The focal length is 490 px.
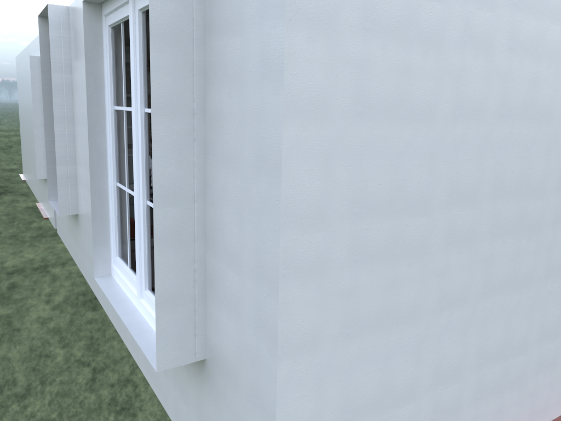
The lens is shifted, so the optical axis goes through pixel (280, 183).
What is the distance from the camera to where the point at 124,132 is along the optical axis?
3252 mm

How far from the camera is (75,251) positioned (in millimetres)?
5994

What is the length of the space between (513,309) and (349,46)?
72.6 inches

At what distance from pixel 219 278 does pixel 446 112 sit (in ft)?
4.29

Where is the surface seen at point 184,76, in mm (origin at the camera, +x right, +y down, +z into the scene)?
(-443, -495, 2248)

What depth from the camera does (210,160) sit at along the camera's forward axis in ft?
7.58

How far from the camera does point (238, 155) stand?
6.77ft

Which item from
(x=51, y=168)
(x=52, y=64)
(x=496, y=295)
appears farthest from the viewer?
(x=51, y=168)

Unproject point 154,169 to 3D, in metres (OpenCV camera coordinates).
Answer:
(-0.58, -0.06, 2.24)

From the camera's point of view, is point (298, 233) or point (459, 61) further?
point (459, 61)

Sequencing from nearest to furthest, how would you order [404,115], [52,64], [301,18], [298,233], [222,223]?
[301,18] < [298,233] < [404,115] < [222,223] < [52,64]

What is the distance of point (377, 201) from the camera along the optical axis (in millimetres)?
2052

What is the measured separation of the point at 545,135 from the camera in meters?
2.64

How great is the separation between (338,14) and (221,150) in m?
0.79

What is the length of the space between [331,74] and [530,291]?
189cm

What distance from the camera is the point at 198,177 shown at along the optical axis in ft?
7.73

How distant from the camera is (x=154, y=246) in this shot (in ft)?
7.53

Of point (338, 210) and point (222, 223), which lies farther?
point (222, 223)

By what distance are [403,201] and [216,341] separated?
3.74 ft

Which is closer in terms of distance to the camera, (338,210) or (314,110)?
(314,110)

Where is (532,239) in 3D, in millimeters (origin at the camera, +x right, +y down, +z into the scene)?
(1416, 314, 2728)

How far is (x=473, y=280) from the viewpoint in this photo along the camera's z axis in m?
2.49

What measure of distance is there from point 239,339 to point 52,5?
15.0 ft
